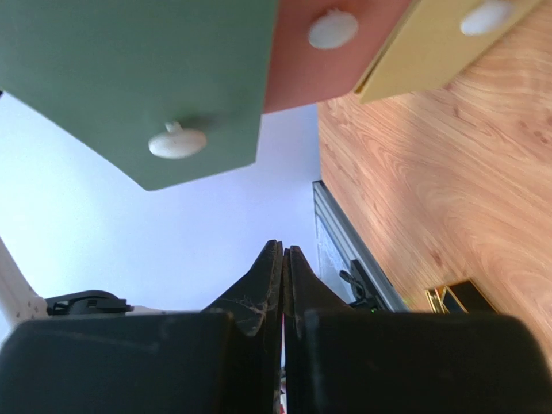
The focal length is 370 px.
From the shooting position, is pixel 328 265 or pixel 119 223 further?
pixel 328 265

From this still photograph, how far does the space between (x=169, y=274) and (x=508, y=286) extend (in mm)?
669

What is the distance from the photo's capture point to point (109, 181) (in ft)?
2.117

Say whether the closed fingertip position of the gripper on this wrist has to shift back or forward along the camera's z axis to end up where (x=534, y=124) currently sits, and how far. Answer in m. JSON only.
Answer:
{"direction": "forward", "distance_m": 0.049}

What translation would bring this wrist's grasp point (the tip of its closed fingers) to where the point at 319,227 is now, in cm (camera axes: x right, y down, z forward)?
(8.7, 2.5, 61.5)

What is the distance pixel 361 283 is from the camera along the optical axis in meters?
0.543

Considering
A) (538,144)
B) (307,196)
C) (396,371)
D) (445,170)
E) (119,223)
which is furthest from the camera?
(307,196)

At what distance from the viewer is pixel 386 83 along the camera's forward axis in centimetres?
22.2

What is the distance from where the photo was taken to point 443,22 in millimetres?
164

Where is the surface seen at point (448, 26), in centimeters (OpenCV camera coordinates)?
(8.0, -8.4, 16.9)

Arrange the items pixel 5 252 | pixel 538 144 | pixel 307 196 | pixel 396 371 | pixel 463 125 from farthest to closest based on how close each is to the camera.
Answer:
pixel 307 196 → pixel 5 252 → pixel 463 125 → pixel 538 144 → pixel 396 371

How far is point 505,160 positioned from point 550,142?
3.5 centimetres

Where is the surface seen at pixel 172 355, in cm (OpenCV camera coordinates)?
(-0.9, 1.3, 3.2)

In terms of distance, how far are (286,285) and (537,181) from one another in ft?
0.610

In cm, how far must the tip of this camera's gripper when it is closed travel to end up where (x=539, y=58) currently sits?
16.6

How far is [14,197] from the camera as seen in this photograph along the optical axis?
2.049 ft

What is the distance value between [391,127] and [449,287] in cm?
16.3

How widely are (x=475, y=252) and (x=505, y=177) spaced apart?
0.074 metres

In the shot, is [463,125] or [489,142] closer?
[489,142]

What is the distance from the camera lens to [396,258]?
43.0 centimetres

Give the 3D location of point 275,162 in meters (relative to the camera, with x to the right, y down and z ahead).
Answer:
(0.000, -0.084, 0.699)

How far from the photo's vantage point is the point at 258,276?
103 mm

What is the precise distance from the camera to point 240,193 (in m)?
0.720

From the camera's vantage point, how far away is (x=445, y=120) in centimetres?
27.8

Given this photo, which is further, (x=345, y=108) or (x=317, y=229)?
(x=317, y=229)

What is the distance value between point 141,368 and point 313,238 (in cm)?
81.0

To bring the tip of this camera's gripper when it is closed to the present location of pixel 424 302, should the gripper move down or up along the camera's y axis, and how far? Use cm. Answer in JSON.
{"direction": "down", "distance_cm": 8.5}
